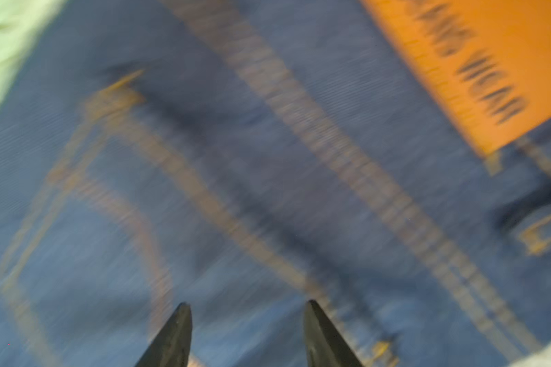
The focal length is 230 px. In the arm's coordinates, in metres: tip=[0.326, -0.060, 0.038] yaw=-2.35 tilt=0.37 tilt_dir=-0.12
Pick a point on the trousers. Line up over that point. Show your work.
Trousers: pixel (252, 160)
Where the gripper would land: (254, 279)
Offset right in the picture ≈ -0.002 m
Offset up in the picture ≈ 0.057 m
Picture right, in the arm's axes = (cos(yaw), sin(yaw)) = (cos(-2.35), sin(-2.35)) = (-0.703, -0.711)
Picture up, in the arm's axes = (-sin(yaw), cos(yaw)) = (0.711, -0.703)
Move = offset right × picture right + offset up × picture up = -0.002 × (-0.703, -0.711) + 0.057 × (0.711, -0.703) = (0.042, -0.039) m
New position = tip + move = (0.326, -0.060) + (0.042, -0.039) = (0.368, -0.099) m
Length of the move = √(0.042² + (-0.039)²) = 0.057 m
Lined up before moving (within 0.02 m)? 0.057 ≥ 0.02, so no
